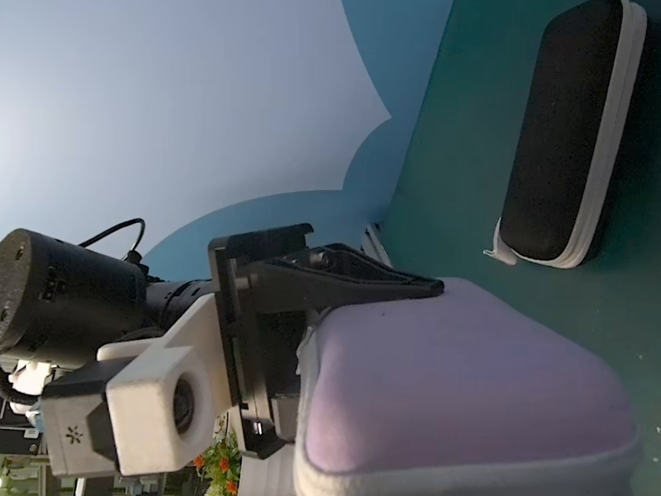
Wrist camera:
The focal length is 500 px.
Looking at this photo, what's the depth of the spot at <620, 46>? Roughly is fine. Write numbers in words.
Thirty-two centimetres
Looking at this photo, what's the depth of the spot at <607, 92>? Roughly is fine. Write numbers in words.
Thirty-two centimetres
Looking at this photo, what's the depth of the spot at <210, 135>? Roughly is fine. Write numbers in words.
Seventy-two centimetres
